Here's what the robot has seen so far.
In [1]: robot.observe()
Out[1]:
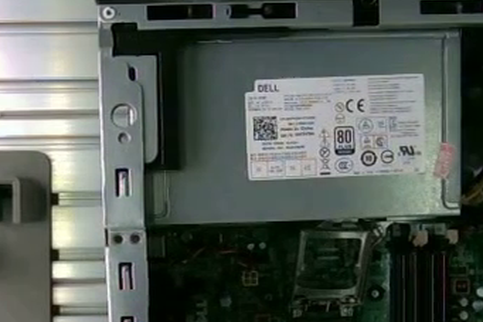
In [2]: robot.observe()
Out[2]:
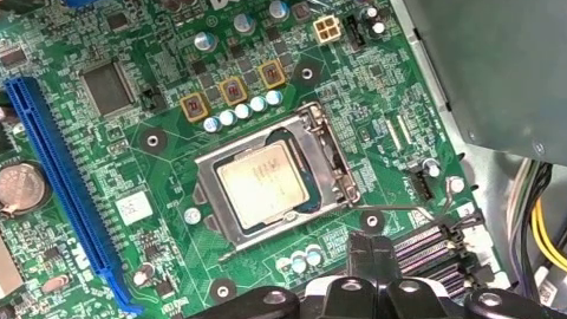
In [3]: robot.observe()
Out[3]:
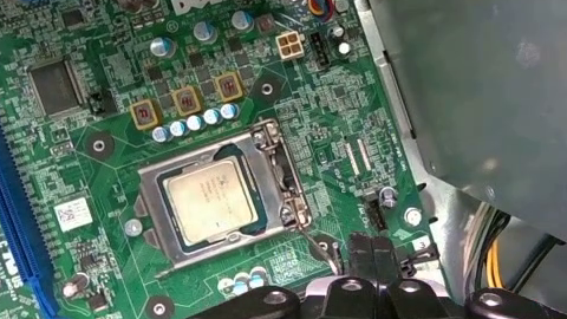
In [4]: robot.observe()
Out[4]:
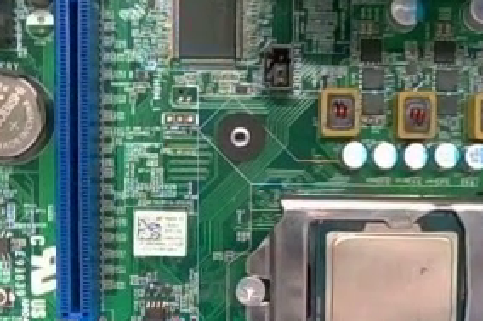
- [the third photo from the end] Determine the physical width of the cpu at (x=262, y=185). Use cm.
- 3.3 centimetres
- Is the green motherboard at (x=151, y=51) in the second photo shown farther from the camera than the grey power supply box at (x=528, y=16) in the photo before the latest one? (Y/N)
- Y
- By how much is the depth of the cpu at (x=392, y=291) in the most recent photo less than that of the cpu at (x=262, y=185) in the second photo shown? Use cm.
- 4.4 centimetres
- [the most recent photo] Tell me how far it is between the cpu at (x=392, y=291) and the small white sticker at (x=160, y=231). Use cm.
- 5.8 centimetres
